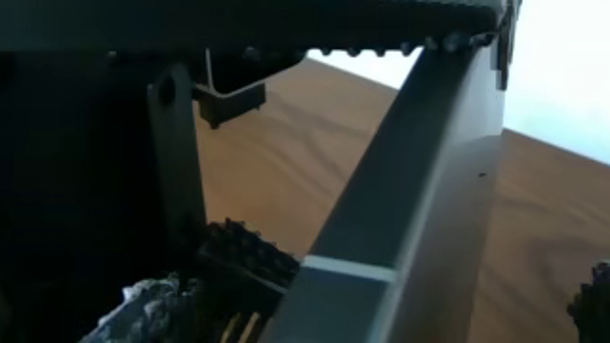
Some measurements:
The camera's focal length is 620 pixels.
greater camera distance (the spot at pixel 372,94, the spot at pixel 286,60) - The spot at pixel 372,94
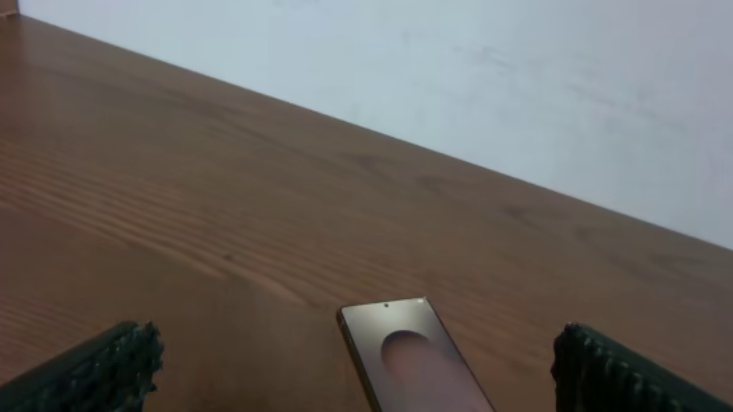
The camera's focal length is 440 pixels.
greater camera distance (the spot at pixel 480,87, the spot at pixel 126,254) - The spot at pixel 480,87
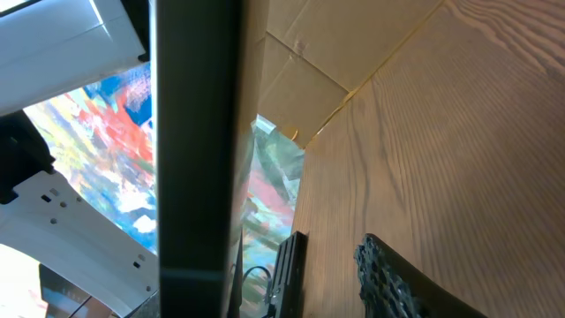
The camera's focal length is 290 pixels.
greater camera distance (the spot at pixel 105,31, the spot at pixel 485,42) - The spot at pixel 485,42
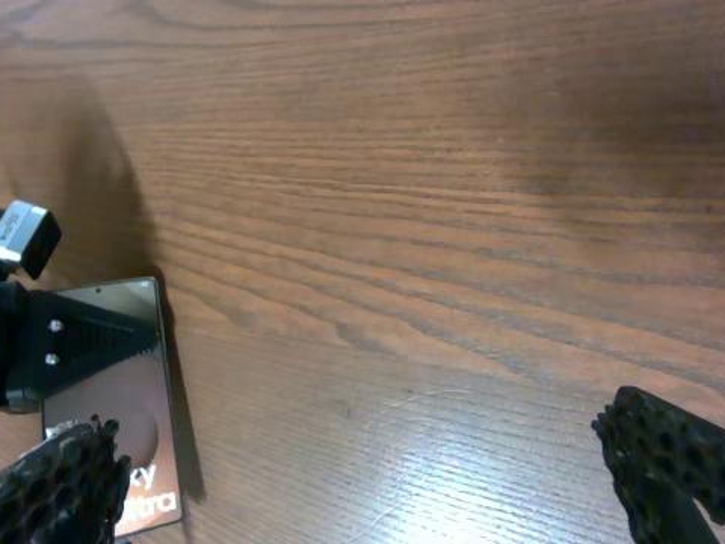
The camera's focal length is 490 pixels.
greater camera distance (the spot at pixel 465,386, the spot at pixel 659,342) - The spot at pixel 465,386
